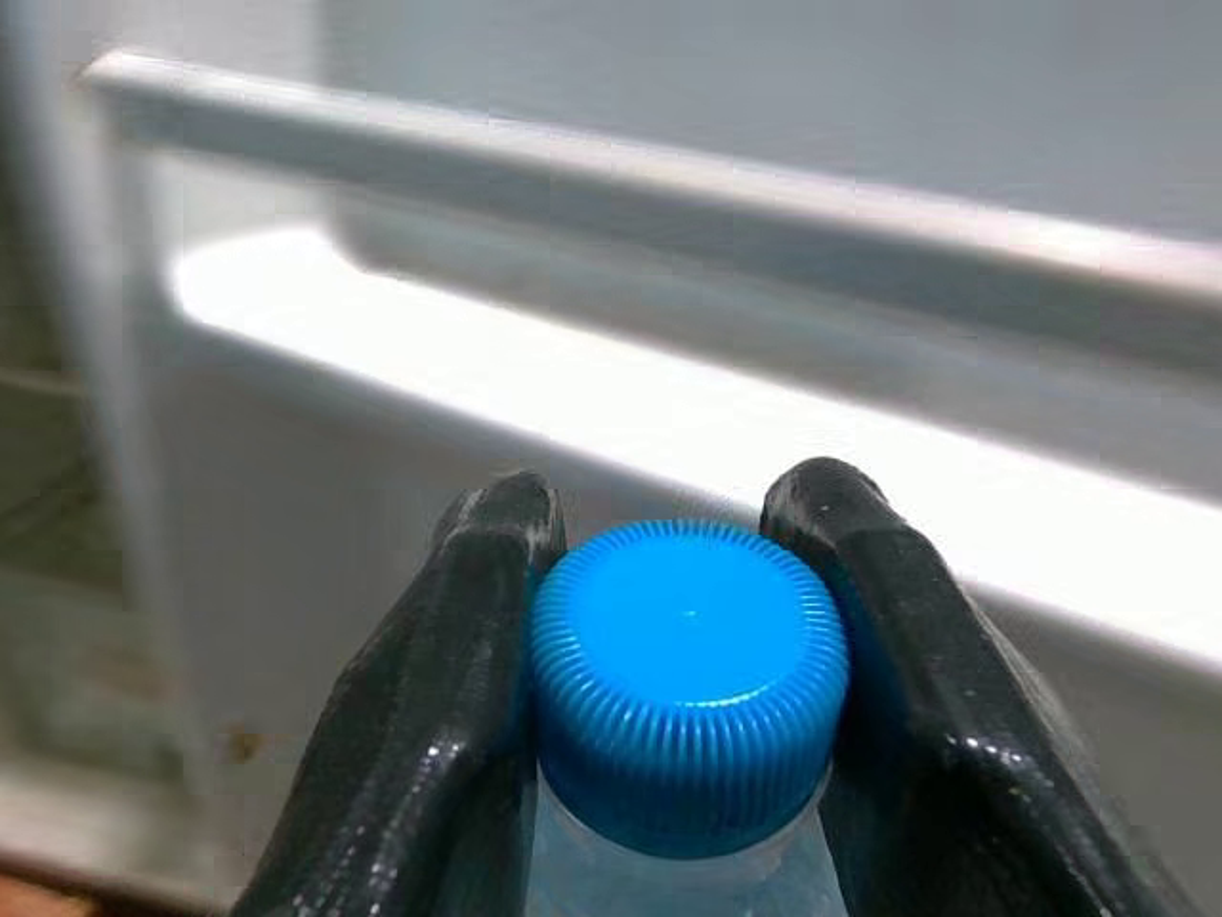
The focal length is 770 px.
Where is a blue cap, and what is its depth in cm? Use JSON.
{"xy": [690, 654], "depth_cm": 6.5}
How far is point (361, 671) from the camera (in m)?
0.063
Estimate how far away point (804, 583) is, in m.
0.072
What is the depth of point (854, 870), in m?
0.068
